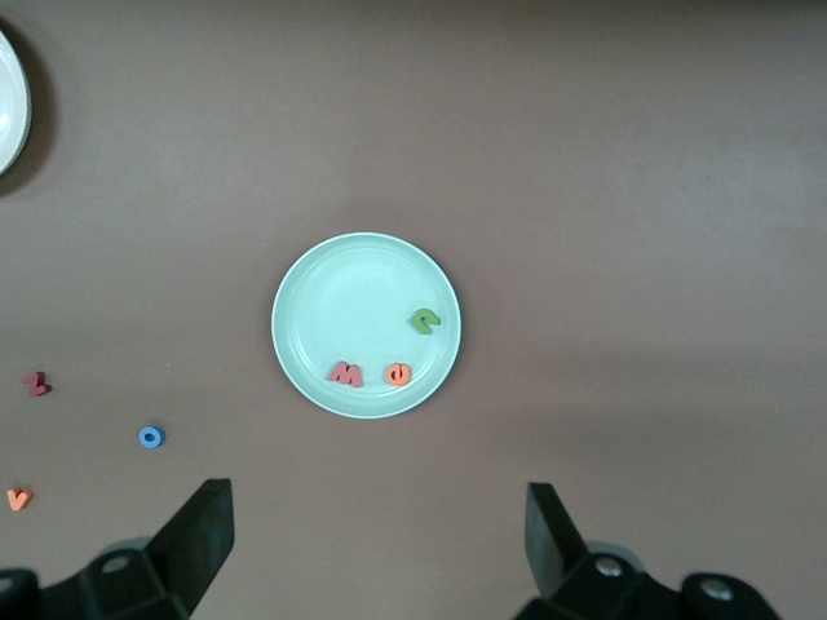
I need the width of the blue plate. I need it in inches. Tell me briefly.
Just about 7.8 inches.

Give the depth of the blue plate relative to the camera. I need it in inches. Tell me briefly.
Looks like 21.2 inches.

